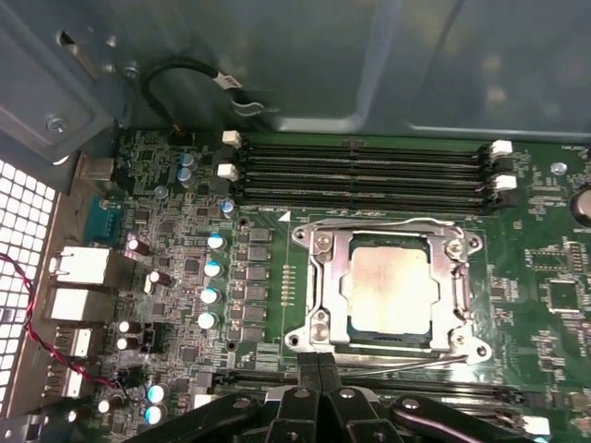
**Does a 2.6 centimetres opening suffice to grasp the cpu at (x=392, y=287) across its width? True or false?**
false

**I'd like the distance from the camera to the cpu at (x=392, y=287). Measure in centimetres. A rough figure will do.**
18 centimetres

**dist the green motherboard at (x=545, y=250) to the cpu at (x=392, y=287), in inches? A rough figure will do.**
3 inches

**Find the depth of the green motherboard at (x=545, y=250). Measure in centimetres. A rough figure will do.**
20 centimetres

